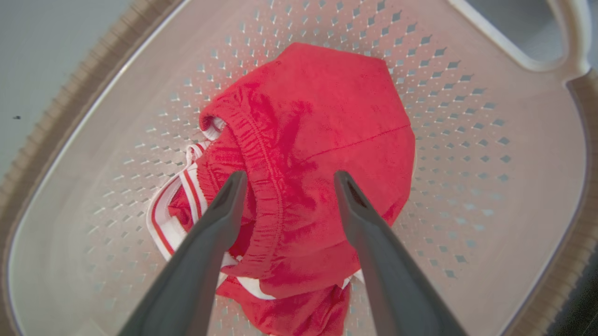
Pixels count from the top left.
estimated depth of the spot at [509, 202] - 13.9 cm
depth of the basket at [467, 117] - 17.7 cm
viewer distance to the spot at [134, 32] - 10.4 cm
